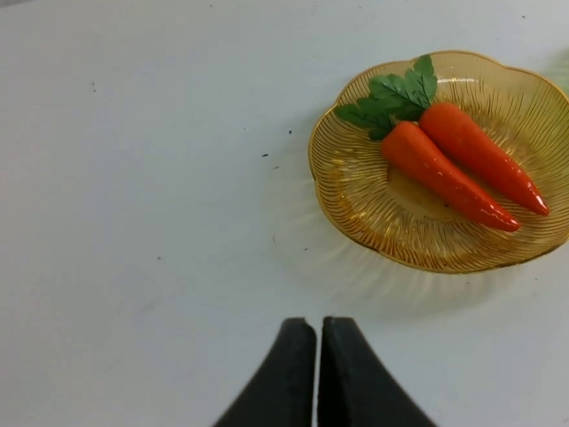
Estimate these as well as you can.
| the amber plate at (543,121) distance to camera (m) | 0.528 |
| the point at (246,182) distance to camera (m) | 0.556 |
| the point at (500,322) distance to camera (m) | 0.457 |
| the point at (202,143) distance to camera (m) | 0.587 |
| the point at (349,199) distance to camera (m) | 0.507 |
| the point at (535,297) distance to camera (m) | 0.464 |
